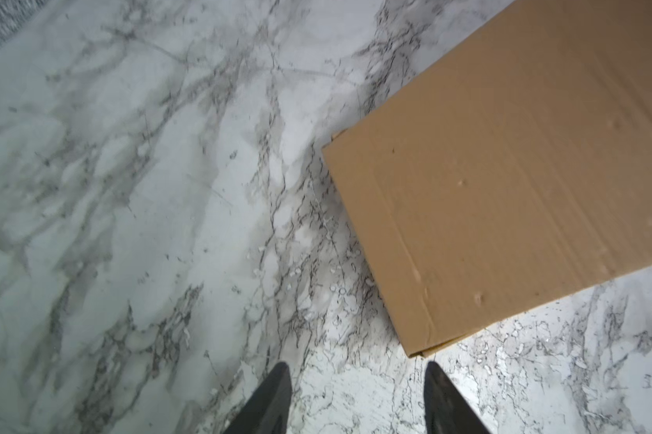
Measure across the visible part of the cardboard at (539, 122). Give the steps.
True size ≈ 14.0 cm
Edges: (497, 16), (602, 281)
Size in pixels = √((602 - 497)² + (281 - 16)²) = 285 px
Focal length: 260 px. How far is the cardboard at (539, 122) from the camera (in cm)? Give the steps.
Depth = focal length × true size / size in pixels = 260 × 14.0 / 285 = 12.8 cm
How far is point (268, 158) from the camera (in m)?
0.232
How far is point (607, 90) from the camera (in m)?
0.124
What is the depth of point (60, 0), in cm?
26.7
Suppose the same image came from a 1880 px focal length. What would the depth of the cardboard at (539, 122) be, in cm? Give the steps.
Depth = focal length × true size / size in pixels = 1880 × 14.0 / 285 = 92.4 cm
